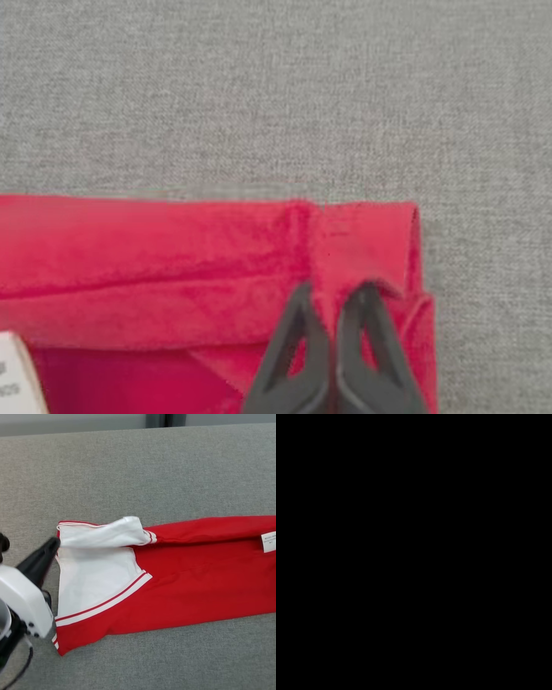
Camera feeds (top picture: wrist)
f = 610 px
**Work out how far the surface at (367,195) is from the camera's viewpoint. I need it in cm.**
About 15.8 centimeters.

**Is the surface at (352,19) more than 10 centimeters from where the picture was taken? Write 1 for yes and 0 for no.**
1

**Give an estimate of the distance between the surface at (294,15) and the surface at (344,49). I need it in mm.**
About 22 millimeters.

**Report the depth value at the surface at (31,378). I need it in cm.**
About 11.8 centimeters.

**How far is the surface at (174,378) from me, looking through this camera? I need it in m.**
About 0.134 meters.

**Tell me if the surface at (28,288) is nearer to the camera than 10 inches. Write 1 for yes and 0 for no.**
1

